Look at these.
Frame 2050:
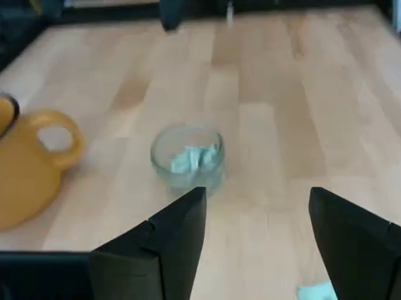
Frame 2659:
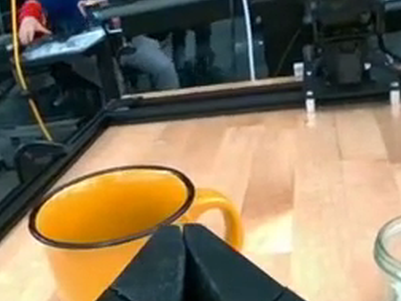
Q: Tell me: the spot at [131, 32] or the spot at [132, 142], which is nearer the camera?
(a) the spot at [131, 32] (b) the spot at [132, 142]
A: b
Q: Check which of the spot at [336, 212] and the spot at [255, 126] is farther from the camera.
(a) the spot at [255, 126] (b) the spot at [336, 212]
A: a
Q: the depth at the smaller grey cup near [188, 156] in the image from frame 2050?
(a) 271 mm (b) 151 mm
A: a
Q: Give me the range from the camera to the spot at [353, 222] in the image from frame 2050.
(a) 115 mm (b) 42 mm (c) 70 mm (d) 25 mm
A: c
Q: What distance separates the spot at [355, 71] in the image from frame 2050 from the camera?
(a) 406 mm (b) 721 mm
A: a
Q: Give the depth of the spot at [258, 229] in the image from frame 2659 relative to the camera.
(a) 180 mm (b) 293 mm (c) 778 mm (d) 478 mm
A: d
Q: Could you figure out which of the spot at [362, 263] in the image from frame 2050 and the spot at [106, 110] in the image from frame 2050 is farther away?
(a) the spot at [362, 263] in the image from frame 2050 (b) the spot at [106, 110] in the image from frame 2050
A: b
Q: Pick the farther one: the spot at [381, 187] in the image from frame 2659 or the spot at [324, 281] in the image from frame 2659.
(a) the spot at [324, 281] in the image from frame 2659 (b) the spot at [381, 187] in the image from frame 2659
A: b
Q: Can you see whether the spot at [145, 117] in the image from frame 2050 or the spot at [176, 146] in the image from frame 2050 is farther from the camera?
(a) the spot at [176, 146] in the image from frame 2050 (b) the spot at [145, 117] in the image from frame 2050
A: b
